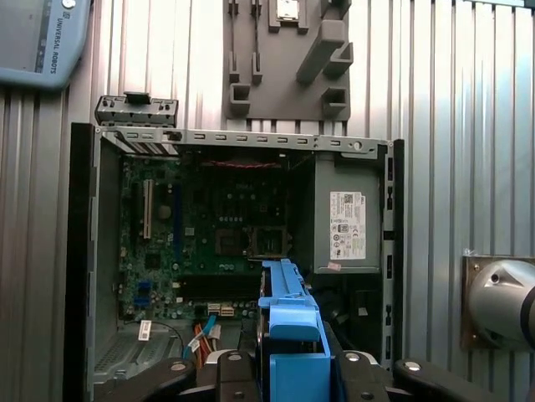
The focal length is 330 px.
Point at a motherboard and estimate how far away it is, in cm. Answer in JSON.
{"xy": [203, 219], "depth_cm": 49.7}
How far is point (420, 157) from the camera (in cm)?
56.9
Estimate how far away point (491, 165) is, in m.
0.587
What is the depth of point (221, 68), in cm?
52.7
